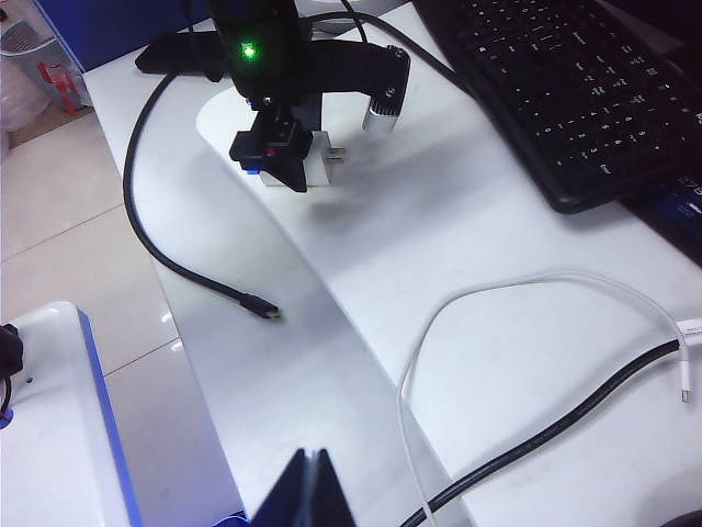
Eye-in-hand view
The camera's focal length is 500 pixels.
- Forward distance along the gripper's axis, fingertips to the keyboard at 600,120, in centimetres? Round it.
- approx. 35 centimeters
- Left or right: where is the keyboard at 600,120 relative to the jaws?
- right
